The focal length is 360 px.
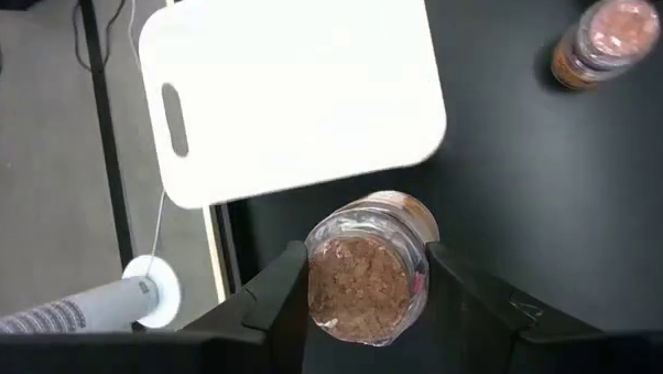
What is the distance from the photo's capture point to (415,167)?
27.6 centimetres

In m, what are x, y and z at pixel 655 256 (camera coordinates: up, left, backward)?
(-0.046, -0.214, -0.229)

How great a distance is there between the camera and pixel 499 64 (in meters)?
0.255

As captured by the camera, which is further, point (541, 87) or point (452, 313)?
point (541, 87)

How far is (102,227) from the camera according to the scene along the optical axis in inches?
60.31

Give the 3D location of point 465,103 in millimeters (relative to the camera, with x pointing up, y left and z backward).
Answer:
(62, -99, -264)

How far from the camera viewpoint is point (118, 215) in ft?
4.926

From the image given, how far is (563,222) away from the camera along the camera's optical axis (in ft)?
0.806

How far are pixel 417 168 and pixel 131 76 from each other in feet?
4.966

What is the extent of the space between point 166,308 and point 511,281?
1.442 meters

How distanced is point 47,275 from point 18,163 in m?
0.539

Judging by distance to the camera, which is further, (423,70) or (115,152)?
(115,152)

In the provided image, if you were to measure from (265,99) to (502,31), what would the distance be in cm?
17.8

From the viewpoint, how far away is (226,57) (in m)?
0.274

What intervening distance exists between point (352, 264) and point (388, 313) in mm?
16

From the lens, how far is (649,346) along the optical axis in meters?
0.034

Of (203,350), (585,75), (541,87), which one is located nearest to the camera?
(203,350)

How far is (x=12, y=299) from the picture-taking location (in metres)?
1.737

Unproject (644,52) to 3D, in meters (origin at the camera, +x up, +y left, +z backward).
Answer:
(0.070, -0.163, -0.183)

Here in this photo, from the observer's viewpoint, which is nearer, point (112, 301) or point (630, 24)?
point (630, 24)

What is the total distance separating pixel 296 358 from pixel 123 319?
1.444m

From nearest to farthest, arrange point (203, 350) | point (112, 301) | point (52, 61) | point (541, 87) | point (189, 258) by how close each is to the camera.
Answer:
point (203, 350)
point (541, 87)
point (112, 301)
point (189, 258)
point (52, 61)

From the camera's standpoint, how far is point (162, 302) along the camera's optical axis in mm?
1403
